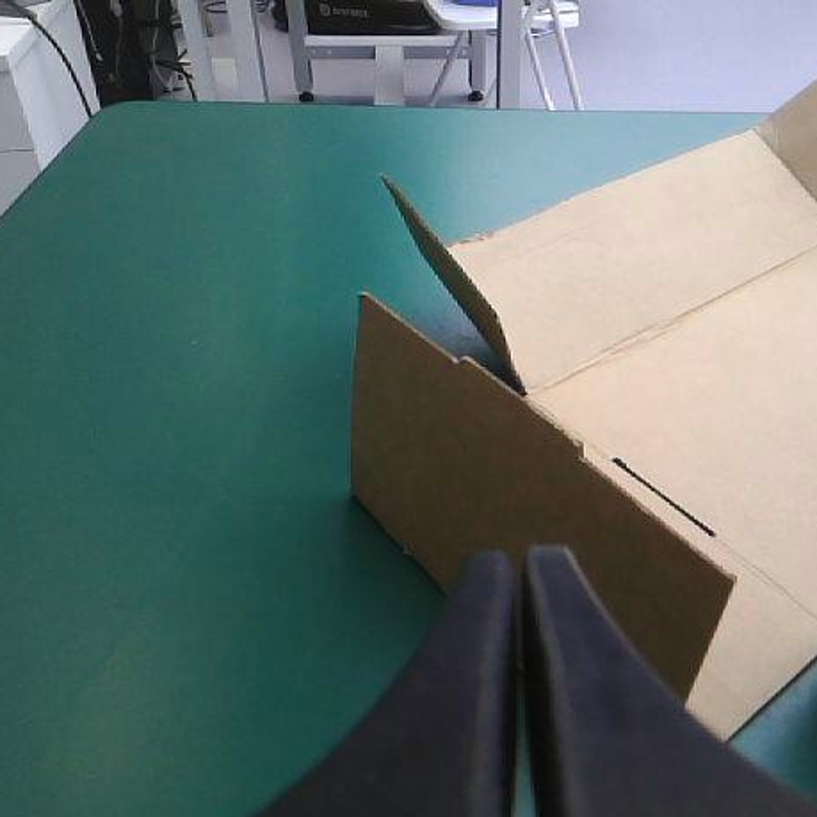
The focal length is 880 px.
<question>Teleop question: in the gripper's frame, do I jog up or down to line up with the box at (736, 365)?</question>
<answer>In the end effector's frame, the vertical direction toward the box at (736, 365) is down.</answer>
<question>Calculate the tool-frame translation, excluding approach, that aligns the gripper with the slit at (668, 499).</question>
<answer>In the gripper's own frame, pointing the fingers straight at the slit at (668, 499) calls for a shift of 2.8 inches to the right and 4.6 inches down.</answer>
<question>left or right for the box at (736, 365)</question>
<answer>Right for the box at (736, 365).</answer>
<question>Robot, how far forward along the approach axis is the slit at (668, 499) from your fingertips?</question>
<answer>Around 9.7 inches forward.</answer>
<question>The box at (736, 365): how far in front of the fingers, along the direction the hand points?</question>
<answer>13.6 inches or so.</answer>
